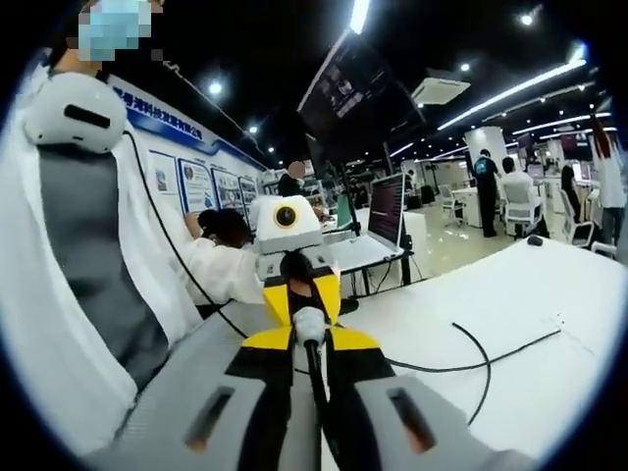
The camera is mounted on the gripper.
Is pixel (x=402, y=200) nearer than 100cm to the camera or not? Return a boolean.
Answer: True
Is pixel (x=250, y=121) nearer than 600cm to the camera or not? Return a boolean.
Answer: True
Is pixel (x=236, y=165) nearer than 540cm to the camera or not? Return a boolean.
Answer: True
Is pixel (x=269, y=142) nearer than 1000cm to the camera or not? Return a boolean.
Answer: True
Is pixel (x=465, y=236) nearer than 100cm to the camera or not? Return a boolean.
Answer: False
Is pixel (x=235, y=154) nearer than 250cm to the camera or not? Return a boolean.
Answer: False
